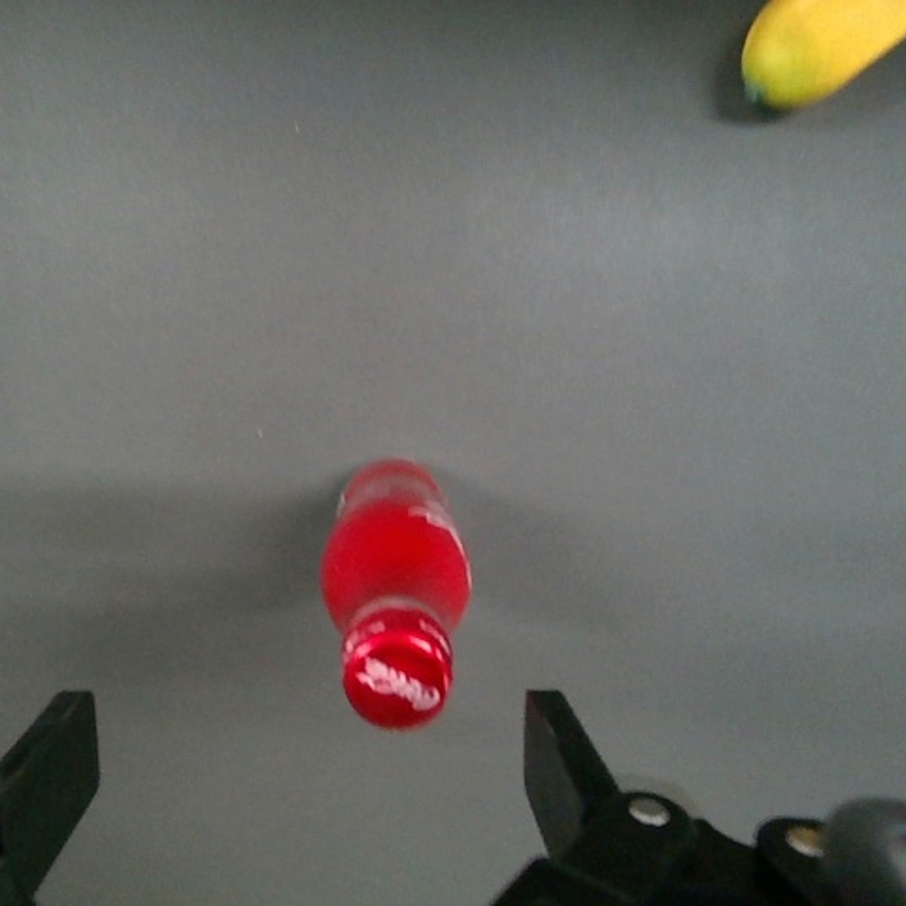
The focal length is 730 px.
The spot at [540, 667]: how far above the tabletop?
roughly 0.000 meters

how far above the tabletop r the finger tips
roughly 0.206 meters

